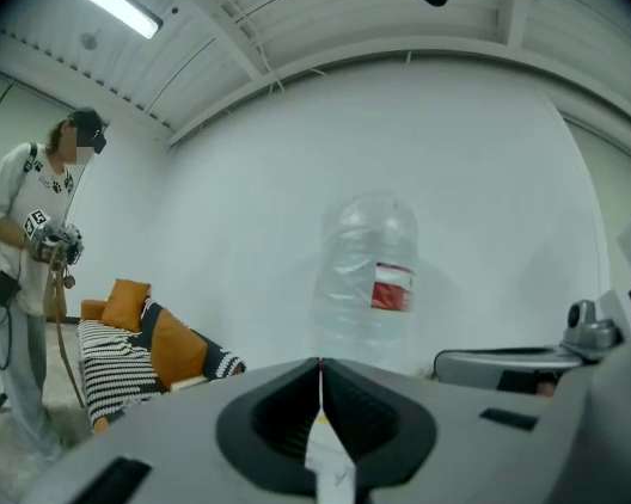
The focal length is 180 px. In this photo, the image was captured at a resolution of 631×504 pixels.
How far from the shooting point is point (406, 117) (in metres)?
0.771

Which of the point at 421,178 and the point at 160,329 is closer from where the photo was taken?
the point at 421,178

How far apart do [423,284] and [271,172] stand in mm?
992

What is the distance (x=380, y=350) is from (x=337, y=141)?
3.244ft

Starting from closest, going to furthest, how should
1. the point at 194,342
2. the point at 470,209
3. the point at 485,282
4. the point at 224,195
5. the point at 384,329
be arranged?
the point at 384,329 < the point at 485,282 < the point at 470,209 < the point at 194,342 < the point at 224,195

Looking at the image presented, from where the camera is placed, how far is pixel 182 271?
1.197 metres

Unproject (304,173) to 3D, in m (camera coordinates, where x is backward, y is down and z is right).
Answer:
(-0.929, -0.417, -0.062)

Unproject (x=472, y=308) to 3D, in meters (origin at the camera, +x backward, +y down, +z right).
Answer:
(-0.468, 0.181, 0.532)

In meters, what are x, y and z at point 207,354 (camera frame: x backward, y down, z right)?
(-0.795, 0.532, -0.587)

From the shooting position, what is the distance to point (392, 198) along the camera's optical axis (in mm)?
404

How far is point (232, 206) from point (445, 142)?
1223mm

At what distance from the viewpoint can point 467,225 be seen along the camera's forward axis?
0.546m

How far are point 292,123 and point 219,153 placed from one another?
758 mm

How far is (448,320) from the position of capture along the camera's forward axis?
0.492m

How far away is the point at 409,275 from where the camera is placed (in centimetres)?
38.7

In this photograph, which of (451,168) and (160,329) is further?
(160,329)

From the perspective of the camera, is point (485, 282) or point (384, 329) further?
point (485, 282)

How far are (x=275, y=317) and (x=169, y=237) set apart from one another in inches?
56.47

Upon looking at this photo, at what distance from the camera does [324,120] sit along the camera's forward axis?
3.277ft

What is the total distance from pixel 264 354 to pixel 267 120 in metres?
1.617

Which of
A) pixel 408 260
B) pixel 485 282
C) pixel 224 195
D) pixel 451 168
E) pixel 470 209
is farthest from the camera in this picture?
pixel 224 195

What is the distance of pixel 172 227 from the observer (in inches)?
57.14

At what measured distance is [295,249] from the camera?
82.5cm
